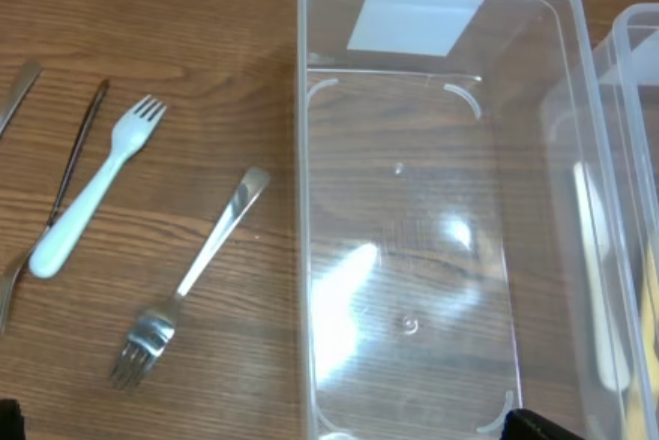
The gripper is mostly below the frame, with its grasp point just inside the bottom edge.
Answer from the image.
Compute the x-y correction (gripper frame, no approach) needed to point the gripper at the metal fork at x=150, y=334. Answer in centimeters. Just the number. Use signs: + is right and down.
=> (-7.8, +12.6)
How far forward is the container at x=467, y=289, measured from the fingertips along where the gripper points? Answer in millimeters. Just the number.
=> 245
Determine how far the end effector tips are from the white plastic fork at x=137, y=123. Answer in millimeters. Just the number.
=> 315
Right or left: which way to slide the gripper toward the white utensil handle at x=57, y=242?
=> left
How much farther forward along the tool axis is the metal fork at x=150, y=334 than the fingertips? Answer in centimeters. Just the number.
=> 20.5
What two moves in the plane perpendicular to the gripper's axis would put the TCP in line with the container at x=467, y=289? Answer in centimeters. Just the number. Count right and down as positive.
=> (+15.2, +11.3)
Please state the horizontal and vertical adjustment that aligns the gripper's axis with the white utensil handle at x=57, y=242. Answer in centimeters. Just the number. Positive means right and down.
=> (-14.5, +7.2)
